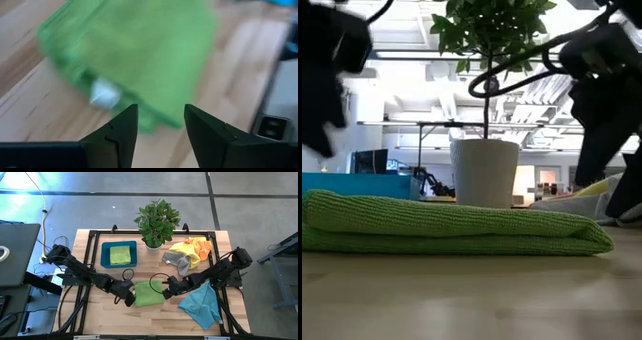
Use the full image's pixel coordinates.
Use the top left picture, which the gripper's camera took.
Looking at the image, how far left or right of the fingertips is the white tag at 103,93? Give it in m.
Left by 0.059 metres.
What's the remaining forward stroke to the white tag at 103,93? Give it in m.
0.049 metres.
